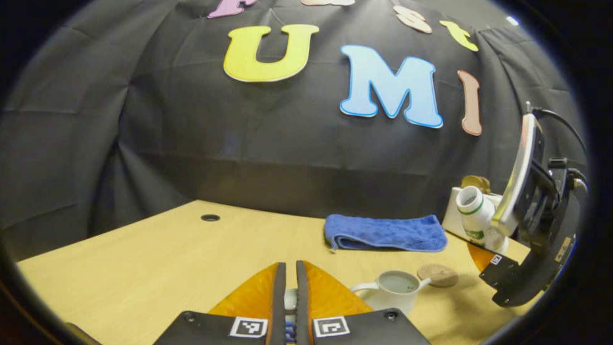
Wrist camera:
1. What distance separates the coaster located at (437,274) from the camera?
approximately 11.8 inches
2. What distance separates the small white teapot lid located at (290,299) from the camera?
approximately 3.4 inches
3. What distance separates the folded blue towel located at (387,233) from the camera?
approximately 19.4 inches
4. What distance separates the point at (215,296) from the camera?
approximately 8.5 inches
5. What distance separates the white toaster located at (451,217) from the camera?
approximately 22.6 inches
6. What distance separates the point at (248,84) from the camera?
approximately 25.2 inches
